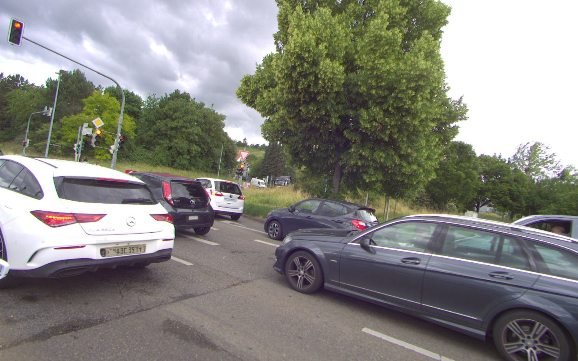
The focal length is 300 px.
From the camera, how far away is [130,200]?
3625 millimetres

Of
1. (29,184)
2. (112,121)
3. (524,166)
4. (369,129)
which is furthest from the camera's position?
(112,121)

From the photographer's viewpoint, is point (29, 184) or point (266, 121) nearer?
point (29, 184)

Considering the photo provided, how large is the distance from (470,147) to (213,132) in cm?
4958

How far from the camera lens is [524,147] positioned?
46400mm

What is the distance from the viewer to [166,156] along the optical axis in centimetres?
5887

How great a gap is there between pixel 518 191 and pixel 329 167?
41.1 meters

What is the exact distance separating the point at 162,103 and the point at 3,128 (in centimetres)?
3149

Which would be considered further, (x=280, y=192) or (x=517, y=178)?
(x=517, y=178)

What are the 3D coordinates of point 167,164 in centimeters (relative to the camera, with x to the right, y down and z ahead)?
(-2452, -308, 6065)

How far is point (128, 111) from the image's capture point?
66.9m

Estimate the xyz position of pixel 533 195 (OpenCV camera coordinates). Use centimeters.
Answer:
(3656, 215, 4460)

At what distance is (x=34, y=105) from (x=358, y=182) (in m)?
59.2

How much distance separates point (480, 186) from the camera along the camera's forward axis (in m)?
35.5

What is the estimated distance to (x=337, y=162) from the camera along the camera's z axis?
553 inches

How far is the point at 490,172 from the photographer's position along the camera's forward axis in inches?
1680

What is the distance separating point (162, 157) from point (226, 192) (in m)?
51.2

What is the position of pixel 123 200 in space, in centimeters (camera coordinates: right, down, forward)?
(-199, 23, 358)

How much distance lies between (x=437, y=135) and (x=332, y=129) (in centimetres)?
525

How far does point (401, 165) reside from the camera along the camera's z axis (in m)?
10.9

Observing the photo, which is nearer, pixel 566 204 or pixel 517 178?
pixel 566 204

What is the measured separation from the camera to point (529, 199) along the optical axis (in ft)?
147

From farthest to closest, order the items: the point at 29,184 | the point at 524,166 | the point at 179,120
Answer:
the point at 179,120
the point at 524,166
the point at 29,184
